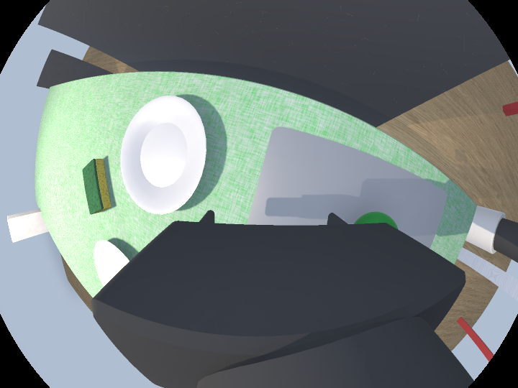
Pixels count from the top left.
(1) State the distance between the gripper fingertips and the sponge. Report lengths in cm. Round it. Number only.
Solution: 32
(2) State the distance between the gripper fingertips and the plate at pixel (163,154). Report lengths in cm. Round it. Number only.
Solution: 17
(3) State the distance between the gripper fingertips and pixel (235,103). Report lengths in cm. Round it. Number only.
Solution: 14
